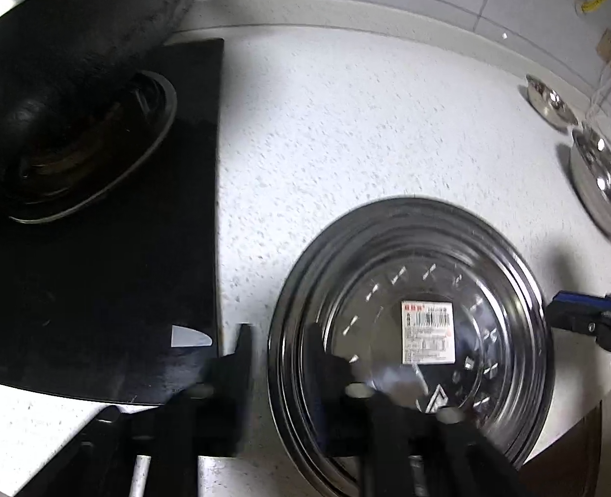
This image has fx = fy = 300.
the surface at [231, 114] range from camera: 10.6 inches
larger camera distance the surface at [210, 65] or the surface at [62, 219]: the surface at [210, 65]
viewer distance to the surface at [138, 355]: 6.6 inches
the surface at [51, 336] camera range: 6.2 inches
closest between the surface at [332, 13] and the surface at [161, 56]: the surface at [161, 56]
